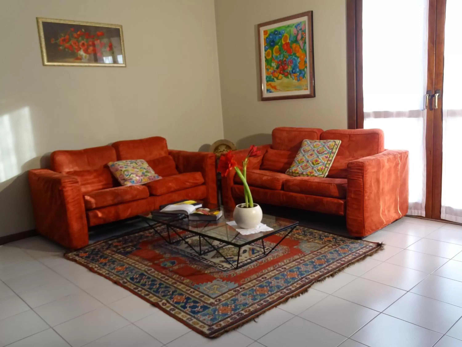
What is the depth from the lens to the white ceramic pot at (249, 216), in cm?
289.8
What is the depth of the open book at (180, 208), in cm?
326.8
